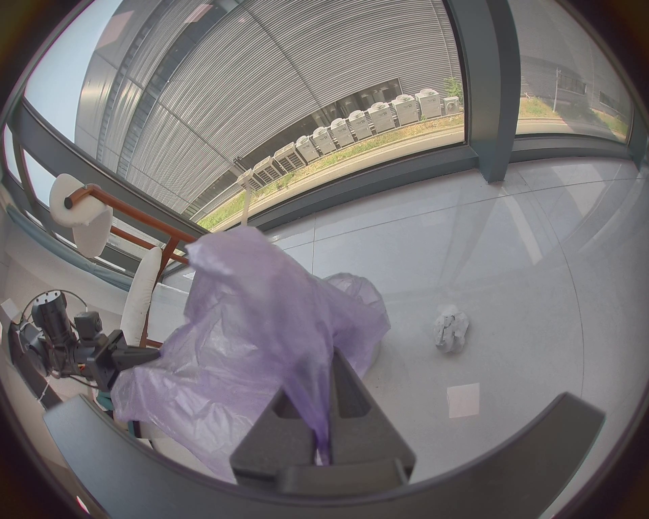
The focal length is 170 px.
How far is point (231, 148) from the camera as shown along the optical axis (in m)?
0.511

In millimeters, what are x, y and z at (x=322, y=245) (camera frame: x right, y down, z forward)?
(-5, -50, 617)

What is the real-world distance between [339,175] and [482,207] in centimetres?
49.2

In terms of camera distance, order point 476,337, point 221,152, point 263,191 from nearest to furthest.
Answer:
1. point 476,337
2. point 221,152
3. point 263,191

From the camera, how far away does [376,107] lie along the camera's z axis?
395 mm

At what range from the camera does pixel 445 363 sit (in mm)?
309

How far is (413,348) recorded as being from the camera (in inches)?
14.09

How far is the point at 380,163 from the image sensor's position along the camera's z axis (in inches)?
22.54

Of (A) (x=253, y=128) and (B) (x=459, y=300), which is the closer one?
(B) (x=459, y=300)

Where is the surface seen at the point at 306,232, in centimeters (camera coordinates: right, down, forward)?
(-6.8, -10.6, 68.0)

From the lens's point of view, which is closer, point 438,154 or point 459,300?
point 459,300

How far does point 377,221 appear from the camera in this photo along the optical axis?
0.546 m

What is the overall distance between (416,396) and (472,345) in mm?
169

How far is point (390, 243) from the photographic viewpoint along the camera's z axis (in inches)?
19.48

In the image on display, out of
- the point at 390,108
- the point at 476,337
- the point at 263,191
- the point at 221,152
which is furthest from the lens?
the point at 263,191

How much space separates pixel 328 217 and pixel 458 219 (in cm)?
43.9

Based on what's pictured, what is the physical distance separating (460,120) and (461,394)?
0.747 meters

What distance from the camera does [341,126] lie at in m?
0.461

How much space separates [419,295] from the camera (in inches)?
15.76

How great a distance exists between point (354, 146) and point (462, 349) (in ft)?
2.134

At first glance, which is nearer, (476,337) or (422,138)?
(476,337)

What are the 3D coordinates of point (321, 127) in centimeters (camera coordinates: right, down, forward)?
(-0.9, -41.0, 46.5)

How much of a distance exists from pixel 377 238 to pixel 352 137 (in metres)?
0.337
